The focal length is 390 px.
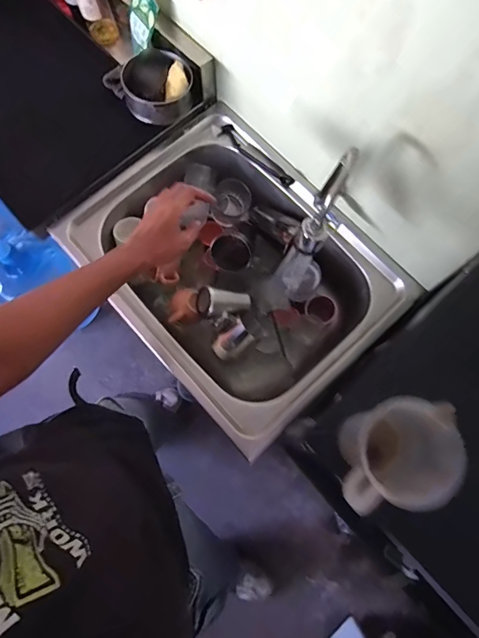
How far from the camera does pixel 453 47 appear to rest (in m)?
0.429

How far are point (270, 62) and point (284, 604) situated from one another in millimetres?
1594

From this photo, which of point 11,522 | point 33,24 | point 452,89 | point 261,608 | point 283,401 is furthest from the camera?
point 261,608

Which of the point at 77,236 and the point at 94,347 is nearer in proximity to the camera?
the point at 77,236

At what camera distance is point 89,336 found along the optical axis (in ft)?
5.073

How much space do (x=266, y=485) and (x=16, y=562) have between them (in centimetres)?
133.4

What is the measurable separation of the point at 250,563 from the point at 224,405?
94.1 cm

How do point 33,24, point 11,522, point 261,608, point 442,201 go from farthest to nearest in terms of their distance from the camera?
1. point 261,608
2. point 33,24
3. point 442,201
4. point 11,522

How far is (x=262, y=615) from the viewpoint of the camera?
133.9 cm

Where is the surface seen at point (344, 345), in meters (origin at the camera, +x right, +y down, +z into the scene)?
(0.206, 0.053, 0.766)

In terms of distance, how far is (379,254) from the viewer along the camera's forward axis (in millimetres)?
771

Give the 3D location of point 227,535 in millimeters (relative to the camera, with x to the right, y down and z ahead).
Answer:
(-42, 763, 1375)

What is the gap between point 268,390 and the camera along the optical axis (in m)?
0.865

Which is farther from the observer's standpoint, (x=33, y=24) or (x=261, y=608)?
(x=261, y=608)

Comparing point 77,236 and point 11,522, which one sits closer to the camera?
point 11,522

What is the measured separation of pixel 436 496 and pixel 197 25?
88.7 centimetres

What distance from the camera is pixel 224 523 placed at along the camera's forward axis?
137.7 cm

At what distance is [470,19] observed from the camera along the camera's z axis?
1.304 feet

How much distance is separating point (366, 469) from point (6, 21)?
1324 mm

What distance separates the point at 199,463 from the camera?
134.2 cm

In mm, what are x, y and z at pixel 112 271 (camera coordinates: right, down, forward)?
(-166, -62, 511)

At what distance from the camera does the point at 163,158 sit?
86.3cm

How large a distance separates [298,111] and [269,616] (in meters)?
1.537
